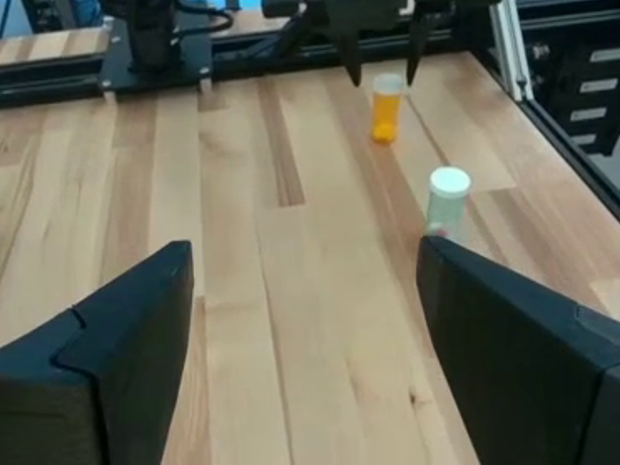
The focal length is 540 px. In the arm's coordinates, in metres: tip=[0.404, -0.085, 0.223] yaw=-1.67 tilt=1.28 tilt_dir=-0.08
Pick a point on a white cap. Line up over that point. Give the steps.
White cap: pixel (452, 181)
Where the gripper would land: below the picture
Offset right in the picture ~ 0.116 m
Offset up in the picture ~ 0.221 m
Picture right, in the arm's axes = (cos(yaw), sin(yaw)) = (cos(-1.67), sin(-1.67)) = (-0.099, -0.995)
Picture up, in the arm's axes = (-sin(yaw), cos(yaw)) = (0.995, -0.099)
Move = offset right * picture right + offset up * picture up = 0.116 * (-0.099, -0.995) + 0.221 * (0.995, -0.099) = (0.208, -0.137) m
New position = tip + move = (0.404, -0.085) + (0.208, -0.137) = (0.612, -0.222) m
Length of the move = sqrt(0.208**2 + (-0.137)**2) = 0.249 m
Lined up already (within 0.02 m)? 0.249 >= 0.02, so no
